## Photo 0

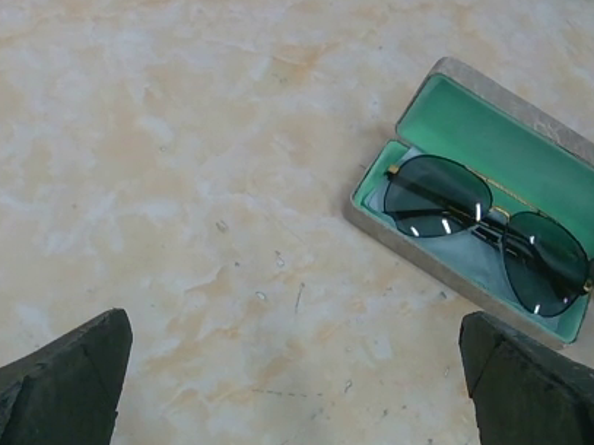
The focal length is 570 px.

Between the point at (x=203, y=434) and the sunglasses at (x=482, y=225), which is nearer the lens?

the point at (x=203, y=434)

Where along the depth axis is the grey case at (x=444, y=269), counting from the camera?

34.1 cm

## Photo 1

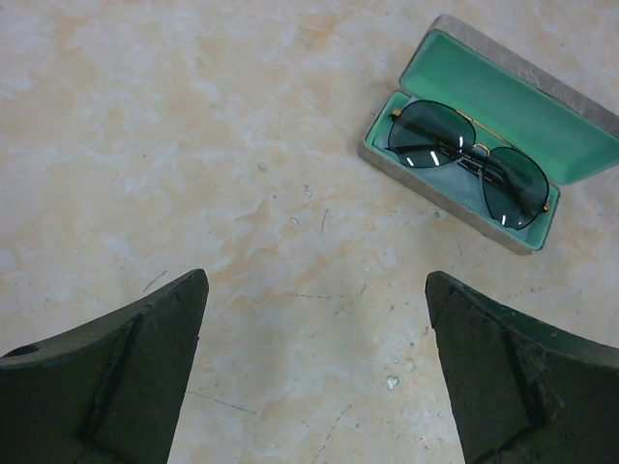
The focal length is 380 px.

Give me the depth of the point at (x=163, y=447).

10.9 cm

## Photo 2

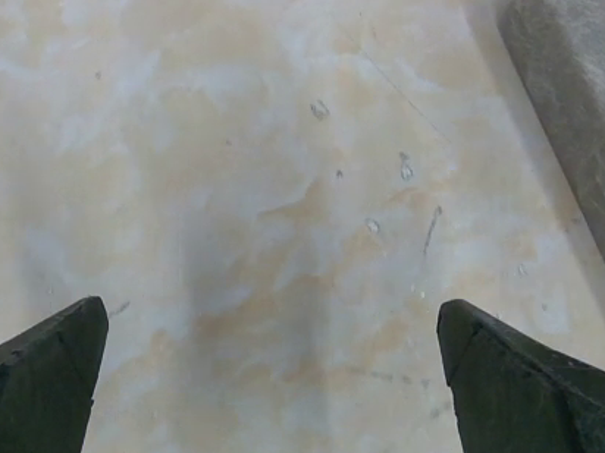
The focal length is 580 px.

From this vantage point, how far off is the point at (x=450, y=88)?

22.2 cm

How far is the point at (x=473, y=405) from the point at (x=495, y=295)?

9.5 cm

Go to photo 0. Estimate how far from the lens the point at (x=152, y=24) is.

39.0 cm

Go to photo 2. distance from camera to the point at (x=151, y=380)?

19.7 cm

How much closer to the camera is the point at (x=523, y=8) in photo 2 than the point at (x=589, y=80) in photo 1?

16.3 cm

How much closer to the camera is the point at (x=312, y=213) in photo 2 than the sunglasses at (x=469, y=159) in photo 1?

8.3 cm

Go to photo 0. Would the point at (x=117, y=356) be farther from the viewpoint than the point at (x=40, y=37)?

nope

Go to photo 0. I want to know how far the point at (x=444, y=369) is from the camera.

32.4 cm

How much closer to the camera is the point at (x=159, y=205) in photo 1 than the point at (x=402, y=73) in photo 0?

16.7 cm

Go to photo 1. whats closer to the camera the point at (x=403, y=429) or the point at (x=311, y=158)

the point at (x=403, y=429)

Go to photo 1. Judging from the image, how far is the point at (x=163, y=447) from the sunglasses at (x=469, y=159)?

27.4 cm

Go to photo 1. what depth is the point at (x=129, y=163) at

26.2 cm

